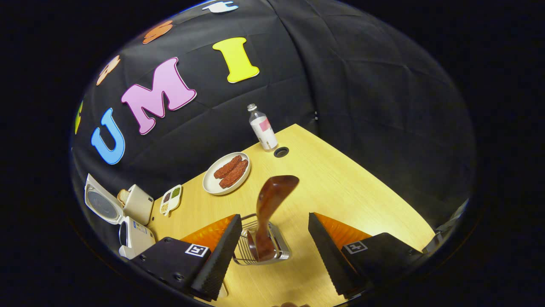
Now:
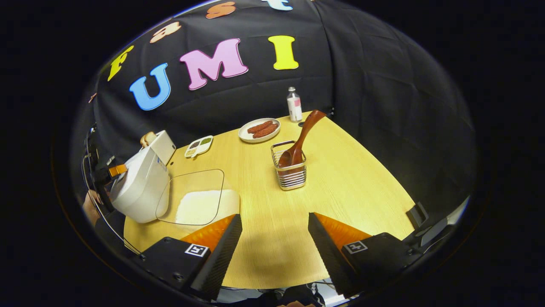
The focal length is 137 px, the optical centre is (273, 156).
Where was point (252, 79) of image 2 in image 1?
[205, 103]
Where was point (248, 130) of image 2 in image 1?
[215, 175]
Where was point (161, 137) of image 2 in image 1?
[133, 194]
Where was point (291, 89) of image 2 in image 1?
[251, 108]
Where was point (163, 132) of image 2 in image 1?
[134, 187]
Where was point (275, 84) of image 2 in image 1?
[236, 102]
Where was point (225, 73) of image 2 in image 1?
[171, 105]
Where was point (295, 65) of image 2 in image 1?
[255, 70]
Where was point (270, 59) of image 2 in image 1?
[221, 72]
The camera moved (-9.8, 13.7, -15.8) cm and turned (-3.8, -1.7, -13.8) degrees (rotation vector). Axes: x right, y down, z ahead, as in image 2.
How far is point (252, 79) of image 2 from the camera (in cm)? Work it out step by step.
Same point in image 1: (205, 103)
Lens distortion: too large to triangulate
Estimated depth ≈ 68.5 cm
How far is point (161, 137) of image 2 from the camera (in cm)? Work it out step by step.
Same point in image 1: (133, 194)
Lens distortion: too large to triangulate
Estimated depth ≈ 57.7 cm
